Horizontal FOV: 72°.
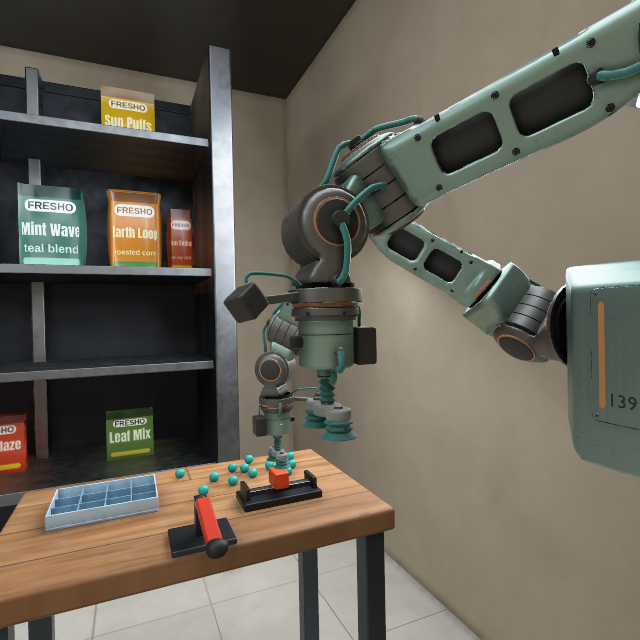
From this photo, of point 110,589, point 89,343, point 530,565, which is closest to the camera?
point 110,589

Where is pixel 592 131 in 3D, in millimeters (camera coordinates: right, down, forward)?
(744, -515, 1192)

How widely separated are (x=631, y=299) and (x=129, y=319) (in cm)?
247.4

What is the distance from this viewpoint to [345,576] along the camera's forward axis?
2033 millimetres

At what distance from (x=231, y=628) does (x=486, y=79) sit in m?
2.263

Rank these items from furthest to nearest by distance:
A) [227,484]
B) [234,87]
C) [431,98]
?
[234,87]
[431,98]
[227,484]

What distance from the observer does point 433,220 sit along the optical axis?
1.819m

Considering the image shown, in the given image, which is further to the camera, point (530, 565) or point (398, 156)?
point (530, 565)

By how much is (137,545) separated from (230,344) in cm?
130.4

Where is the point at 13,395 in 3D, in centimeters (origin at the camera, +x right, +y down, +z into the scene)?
(-160.9, 39.6, 229.1)

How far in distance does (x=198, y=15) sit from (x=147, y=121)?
709 millimetres

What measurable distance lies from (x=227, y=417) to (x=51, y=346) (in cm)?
108.9

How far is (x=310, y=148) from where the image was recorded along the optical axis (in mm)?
3008

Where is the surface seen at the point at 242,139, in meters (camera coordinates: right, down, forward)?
(-0.587, -1.367, 3.304)

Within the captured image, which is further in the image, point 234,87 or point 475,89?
point 234,87

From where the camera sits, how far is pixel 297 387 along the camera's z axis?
335.2 cm

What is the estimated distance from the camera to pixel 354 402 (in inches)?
98.46

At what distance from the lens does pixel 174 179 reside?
2.608 meters

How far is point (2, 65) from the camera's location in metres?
2.702

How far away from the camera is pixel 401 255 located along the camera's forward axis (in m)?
0.741

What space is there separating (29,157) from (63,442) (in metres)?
1.503

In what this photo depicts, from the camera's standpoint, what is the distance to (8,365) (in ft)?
6.877

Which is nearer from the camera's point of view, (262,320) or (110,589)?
(110,589)
